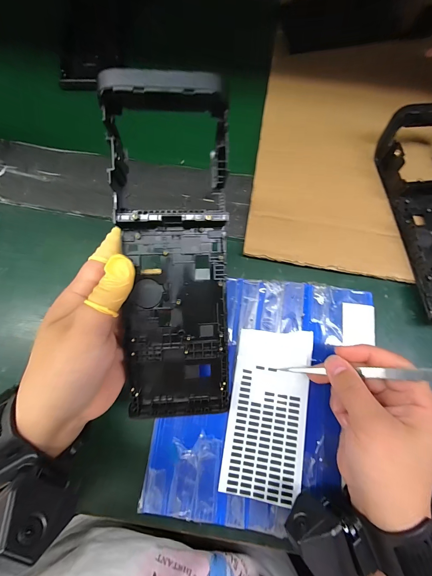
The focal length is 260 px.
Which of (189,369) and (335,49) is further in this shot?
(335,49)

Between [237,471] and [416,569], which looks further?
[237,471]

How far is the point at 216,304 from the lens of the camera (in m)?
0.198

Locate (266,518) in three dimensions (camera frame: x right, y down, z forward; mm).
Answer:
(40, 184, 211)

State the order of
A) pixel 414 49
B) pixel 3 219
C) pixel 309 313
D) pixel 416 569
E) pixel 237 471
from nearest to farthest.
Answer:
pixel 416 569, pixel 237 471, pixel 309 313, pixel 3 219, pixel 414 49

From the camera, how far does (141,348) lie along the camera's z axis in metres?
0.194

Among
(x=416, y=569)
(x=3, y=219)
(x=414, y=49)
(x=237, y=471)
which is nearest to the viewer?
(x=416, y=569)

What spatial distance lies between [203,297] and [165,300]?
0.092 ft

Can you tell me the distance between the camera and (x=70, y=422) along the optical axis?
0.526 ft

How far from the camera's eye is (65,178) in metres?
0.306

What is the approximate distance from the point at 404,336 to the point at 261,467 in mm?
181

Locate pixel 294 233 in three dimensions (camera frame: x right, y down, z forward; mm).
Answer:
(82, -57, 275)

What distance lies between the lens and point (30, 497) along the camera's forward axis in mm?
125

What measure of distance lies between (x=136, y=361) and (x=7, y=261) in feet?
0.703

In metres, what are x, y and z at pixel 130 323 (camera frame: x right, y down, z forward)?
(-0.062, 0.025, 0.192)

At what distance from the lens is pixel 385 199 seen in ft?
0.951

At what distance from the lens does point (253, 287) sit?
257mm

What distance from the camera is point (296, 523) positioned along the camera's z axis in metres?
0.174

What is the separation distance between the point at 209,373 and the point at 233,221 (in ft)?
0.527

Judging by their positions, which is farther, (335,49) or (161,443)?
(335,49)

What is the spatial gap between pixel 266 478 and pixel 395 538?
88 millimetres

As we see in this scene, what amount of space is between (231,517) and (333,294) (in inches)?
8.24

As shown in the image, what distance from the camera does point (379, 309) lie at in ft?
0.859
